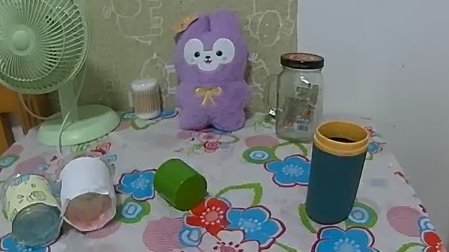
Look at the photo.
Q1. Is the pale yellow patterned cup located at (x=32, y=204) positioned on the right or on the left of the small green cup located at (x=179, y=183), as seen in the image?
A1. left

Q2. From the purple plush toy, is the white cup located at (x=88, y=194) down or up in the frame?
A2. down

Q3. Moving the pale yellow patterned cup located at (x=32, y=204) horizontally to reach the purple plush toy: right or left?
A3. right

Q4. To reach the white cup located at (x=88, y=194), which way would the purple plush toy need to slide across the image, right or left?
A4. left

